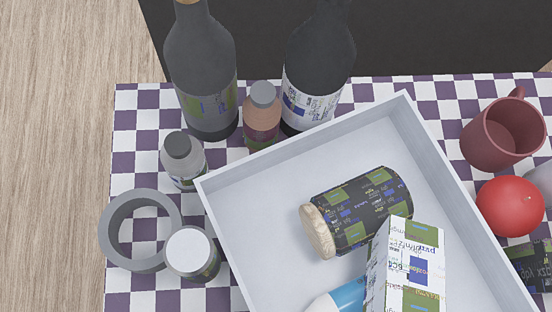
Query: Pick the nearer of the bottle at pixel (261,116) and the mug at pixel (506,130).
[1] the mug
[2] the bottle
Result: [2] the bottle
Query: Estimate the camera's range to the can at pixel (192,254).
[1] 231 mm
[2] 489 mm
Result: [2] 489 mm
Query: How far from the camera would you say the jar at pixel (354,211) is?
[1] 955 mm
[2] 563 mm
Result: [2] 563 mm
Query: Along the viewing direction, how far away is the surface at (303,197)?
[1] 448 mm
[2] 649 mm
[3] 940 mm
Result: [2] 649 mm
